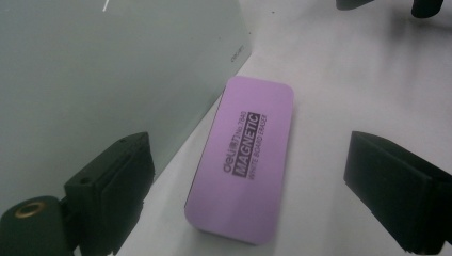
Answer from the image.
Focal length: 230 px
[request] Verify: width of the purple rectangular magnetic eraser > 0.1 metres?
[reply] No
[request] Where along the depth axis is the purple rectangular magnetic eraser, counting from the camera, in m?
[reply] ~0.130 metres
